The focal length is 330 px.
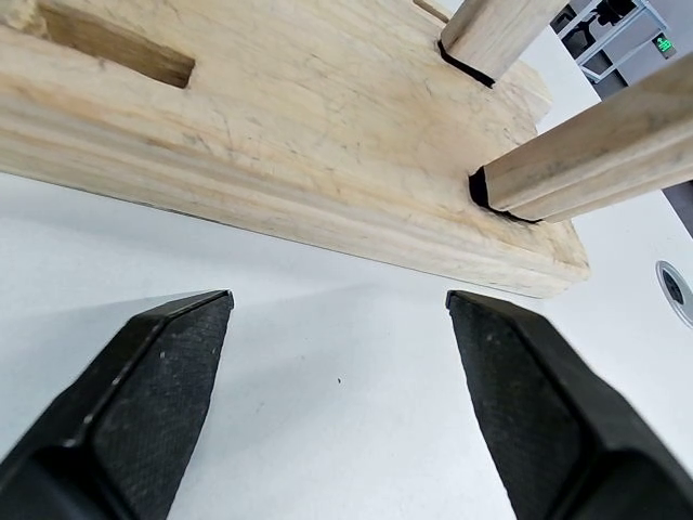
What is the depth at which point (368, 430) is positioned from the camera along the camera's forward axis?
10.6 cm

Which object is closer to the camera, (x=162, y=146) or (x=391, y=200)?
(x=162, y=146)

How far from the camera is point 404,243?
0.398 ft

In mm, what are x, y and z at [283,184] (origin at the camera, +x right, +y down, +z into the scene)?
(-17, -27, 92)

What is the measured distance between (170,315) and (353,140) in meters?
0.08

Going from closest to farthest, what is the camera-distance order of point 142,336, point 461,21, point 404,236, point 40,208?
point 142,336, point 40,208, point 404,236, point 461,21

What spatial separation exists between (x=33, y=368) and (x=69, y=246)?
3.1cm

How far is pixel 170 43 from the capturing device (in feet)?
0.30

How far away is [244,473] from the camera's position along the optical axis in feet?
0.28

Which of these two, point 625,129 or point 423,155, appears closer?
point 625,129

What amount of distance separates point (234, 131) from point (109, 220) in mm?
44

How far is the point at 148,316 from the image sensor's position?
0.228 ft

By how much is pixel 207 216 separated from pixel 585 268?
16.0cm

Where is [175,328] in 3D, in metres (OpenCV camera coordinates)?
(-0.035, 0.010, 0.069)

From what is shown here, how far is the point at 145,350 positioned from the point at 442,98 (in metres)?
0.15

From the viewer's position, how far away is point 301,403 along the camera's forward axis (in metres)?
0.10

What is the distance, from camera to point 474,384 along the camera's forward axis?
85 millimetres

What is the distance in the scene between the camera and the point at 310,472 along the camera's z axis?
9.3 cm

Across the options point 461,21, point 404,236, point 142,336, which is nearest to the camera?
point 142,336

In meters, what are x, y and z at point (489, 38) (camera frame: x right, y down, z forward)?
(0.069, -0.114, 0.155)

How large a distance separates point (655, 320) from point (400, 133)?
0.735 feet

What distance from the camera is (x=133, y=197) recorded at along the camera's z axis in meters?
0.10

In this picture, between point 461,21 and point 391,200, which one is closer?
point 391,200
